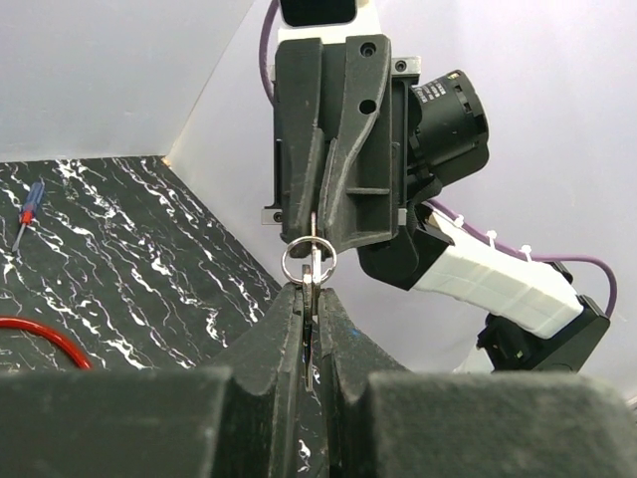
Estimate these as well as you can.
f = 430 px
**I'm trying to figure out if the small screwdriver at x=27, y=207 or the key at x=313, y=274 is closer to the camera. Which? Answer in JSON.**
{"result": "key"}

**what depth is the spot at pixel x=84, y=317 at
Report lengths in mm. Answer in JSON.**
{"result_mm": 601}

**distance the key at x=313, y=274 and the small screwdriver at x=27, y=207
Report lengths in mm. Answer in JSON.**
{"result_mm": 694}

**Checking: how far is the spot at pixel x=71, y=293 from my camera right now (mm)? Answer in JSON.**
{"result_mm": 614}

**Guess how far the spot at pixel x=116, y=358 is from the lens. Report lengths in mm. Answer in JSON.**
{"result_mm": 586}

